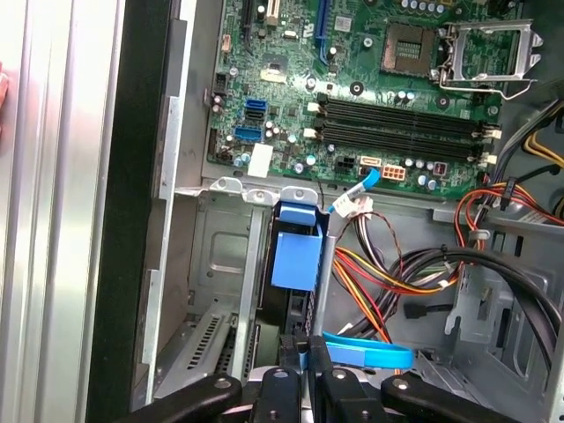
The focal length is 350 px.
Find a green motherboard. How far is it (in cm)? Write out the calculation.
Location: (323, 81)
Opposite edges: (216, 66), (501, 102)
Span in the image = sqrt((501 - 216)^2 + (102 - 66)^2) = 287 px
Physical span: about 24.3 cm
Depth = focal length * physical span / span in the image = 350 * 24.3 / 287 = 29.6 cm
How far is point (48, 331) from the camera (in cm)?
33.2
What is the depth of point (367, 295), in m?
0.251
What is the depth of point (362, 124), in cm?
29.4
